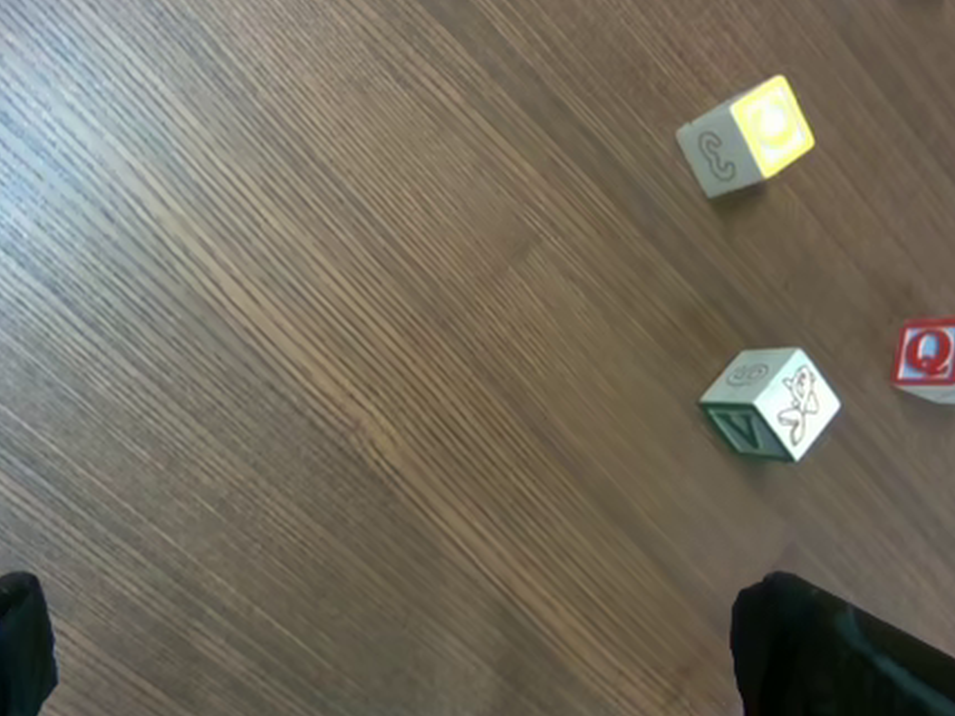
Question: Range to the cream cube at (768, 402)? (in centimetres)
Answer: 25.7 centimetres

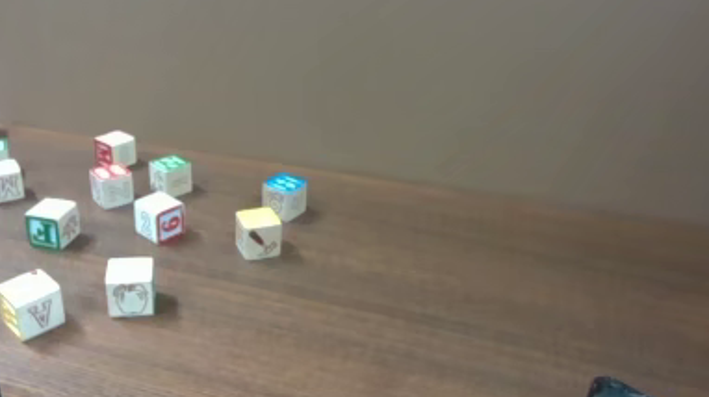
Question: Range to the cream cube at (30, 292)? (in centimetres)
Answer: 38.3 centimetres

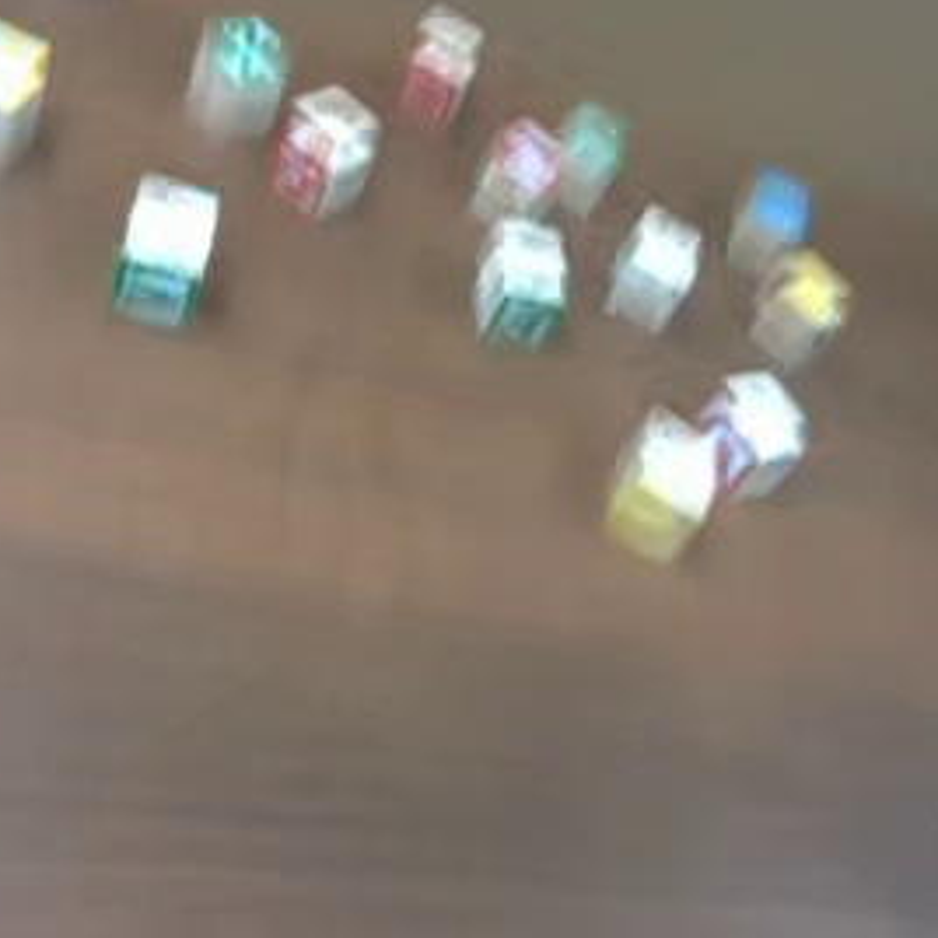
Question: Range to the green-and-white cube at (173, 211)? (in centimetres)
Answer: 42.2 centimetres

